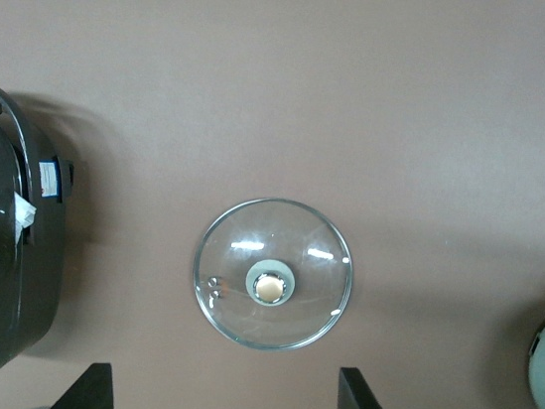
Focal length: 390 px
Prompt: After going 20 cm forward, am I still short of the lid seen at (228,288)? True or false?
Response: true

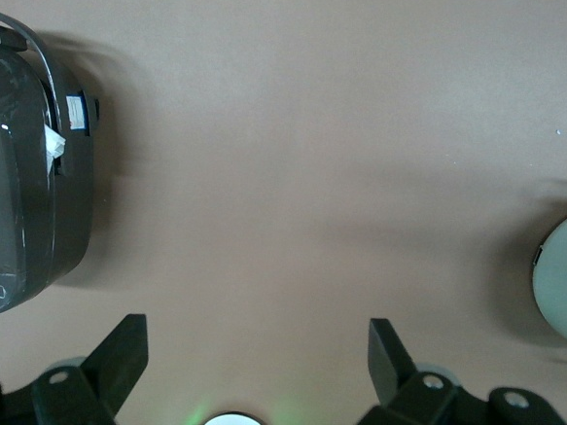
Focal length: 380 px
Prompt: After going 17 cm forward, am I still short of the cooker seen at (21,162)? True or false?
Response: true

